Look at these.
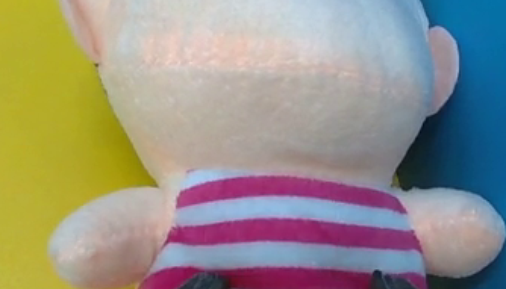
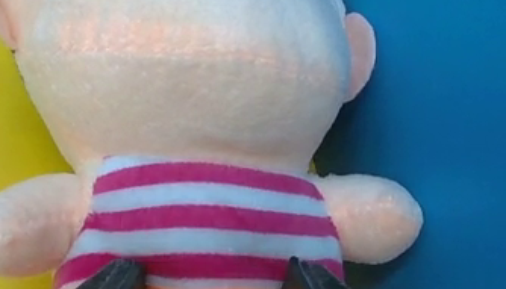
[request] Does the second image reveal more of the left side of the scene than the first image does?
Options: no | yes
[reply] no
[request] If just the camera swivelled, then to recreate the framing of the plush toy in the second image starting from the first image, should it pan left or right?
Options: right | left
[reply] right
